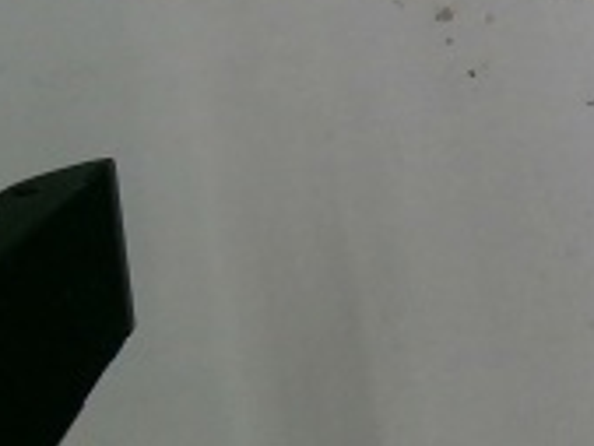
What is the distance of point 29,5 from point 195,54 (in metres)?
0.05

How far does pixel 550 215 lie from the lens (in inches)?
9.00

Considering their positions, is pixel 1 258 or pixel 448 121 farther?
pixel 448 121

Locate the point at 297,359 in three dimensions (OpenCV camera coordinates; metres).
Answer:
(0.001, 0.038, 0.221)

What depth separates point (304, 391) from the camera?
219 mm

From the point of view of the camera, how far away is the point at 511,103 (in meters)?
0.24

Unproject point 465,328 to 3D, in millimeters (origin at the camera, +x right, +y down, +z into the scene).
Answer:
(49, 31, 222)

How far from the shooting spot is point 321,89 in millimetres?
240

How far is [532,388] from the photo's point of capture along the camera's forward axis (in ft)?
0.71

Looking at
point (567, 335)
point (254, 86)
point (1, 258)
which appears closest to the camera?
point (1, 258)

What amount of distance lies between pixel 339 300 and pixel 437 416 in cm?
4.2

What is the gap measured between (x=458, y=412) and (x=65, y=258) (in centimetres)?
15.5

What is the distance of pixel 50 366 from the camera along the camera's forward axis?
85mm

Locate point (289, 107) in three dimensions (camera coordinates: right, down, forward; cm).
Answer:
(-0.2, -3.6, 23.9)

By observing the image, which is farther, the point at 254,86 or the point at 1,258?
the point at 254,86

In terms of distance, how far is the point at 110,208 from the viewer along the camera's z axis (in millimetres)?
96

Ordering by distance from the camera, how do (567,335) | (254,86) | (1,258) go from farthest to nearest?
(254,86), (567,335), (1,258)

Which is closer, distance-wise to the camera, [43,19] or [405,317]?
[405,317]

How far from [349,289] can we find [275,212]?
3.2 cm

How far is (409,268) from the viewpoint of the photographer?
0.742ft

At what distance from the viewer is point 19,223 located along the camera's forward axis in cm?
8.3
